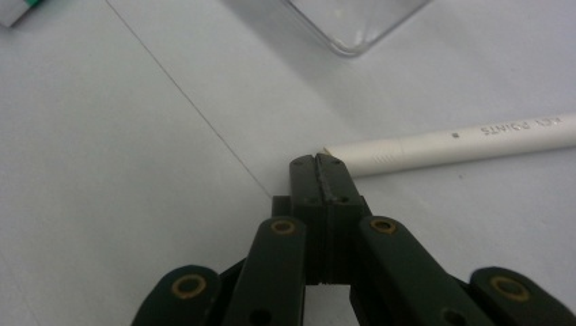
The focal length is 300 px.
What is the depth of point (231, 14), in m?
0.138
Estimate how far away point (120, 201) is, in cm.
11.6
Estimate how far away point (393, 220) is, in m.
0.073
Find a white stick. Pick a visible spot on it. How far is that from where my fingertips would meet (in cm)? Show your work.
Where the fingertips would meet: pixel (310, 179), depth ≈ 11.2 cm
White stick: pixel (541, 133), depth ≈ 11.6 cm
Forward = object depth − fingertip depth = 11.6 − 11.2 = 0.4 cm
Right of the fingertips ≈ 9.2 cm
Down from the fingertips ≈ -1.8 cm
Straight-line distance = √(forward² + right² + down²) = √(0.4² + 9.2² + (-1.8)²) = 9.4 cm
